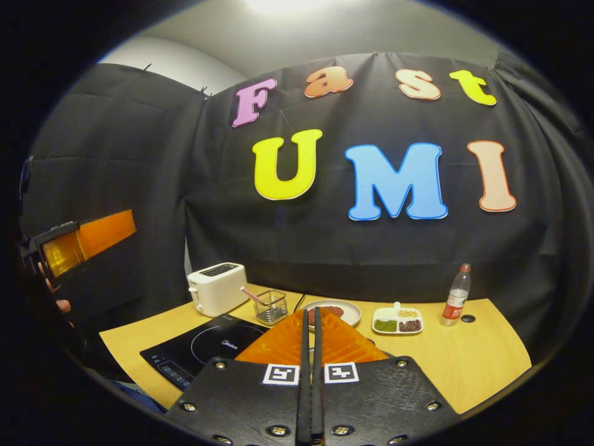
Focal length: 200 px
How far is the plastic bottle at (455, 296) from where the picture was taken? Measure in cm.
38.8 centimeters, roughly.
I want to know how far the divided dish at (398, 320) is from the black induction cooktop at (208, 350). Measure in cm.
It comes to 52.6 centimeters.
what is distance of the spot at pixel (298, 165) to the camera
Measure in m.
The spot at pixel (298, 165) sits about 0.787 meters away.
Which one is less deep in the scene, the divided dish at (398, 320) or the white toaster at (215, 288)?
Should be the divided dish.
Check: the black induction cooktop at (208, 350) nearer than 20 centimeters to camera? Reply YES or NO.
NO
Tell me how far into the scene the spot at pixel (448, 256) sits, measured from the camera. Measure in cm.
I'd say 53.2 centimeters.
